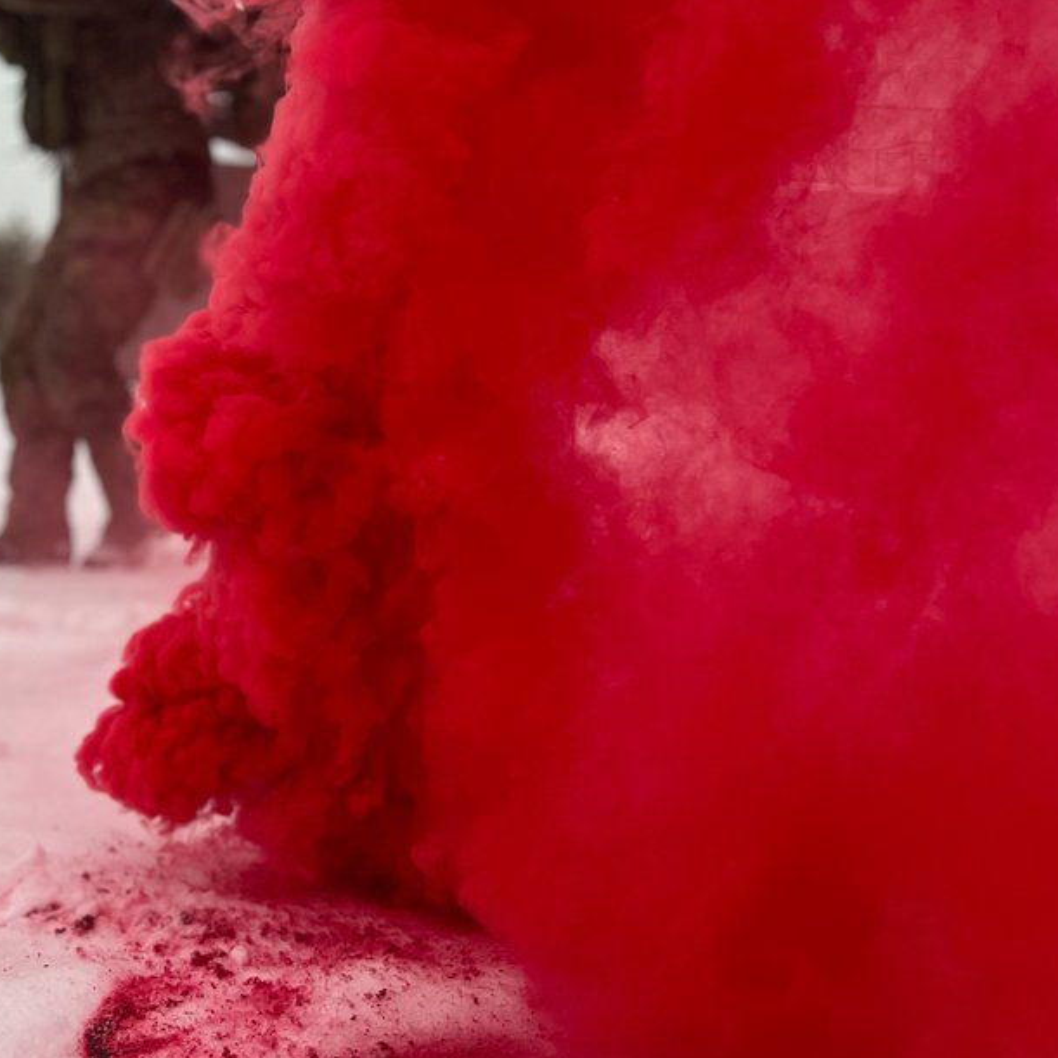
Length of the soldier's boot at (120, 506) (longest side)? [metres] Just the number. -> 0.319
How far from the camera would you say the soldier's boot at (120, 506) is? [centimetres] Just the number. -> 417.2
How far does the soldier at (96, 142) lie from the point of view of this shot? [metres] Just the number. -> 4.042
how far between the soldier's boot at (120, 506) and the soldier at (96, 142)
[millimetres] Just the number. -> 854
